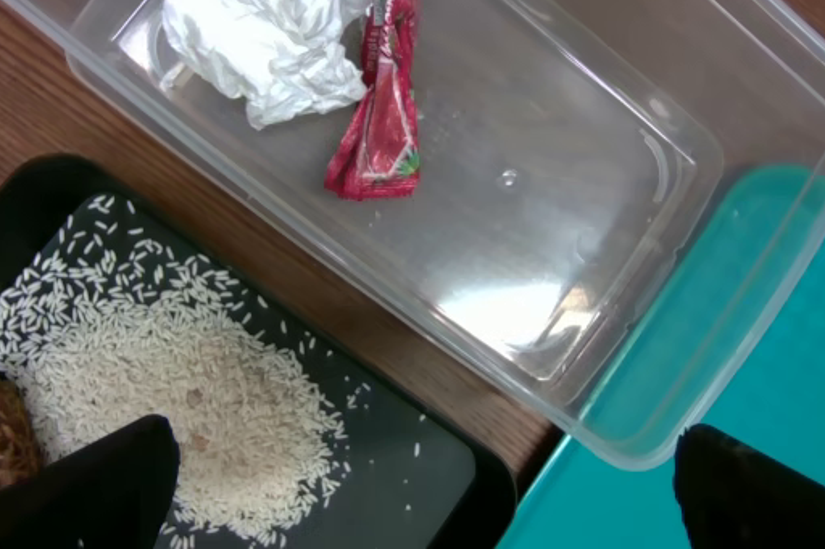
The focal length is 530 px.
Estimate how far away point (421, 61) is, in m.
0.290
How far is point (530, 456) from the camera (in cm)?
28.8
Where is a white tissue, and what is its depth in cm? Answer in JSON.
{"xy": [253, 36], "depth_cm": 22.1}
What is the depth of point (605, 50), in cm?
29.5
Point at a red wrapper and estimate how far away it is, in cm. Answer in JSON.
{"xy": [374, 163], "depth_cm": 25.6}
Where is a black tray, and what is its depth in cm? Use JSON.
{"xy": [45, 194], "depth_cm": 24.0}
